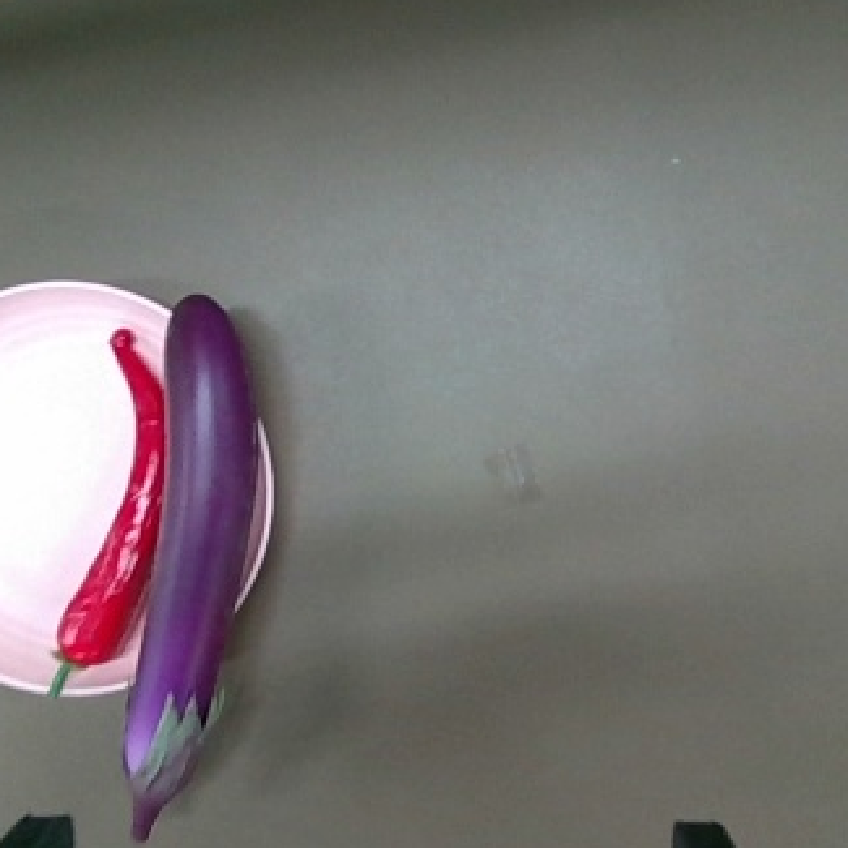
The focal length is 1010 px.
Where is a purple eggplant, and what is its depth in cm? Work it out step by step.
Location: (210, 413)
Opposite edges: (170, 800), (222, 309)
Apparent size = sqrt((222 - 170)^2 + (800 - 309)^2) = 494 px
True size: about 22.2 cm
Distance from the camera = focal length * true size / apparent size = 1010 * 22.2 / 494 = 45.4 cm
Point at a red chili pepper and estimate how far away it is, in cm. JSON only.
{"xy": [105, 609], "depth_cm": 47.1}
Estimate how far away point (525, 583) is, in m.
0.500
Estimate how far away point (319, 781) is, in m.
0.509
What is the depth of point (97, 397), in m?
0.494
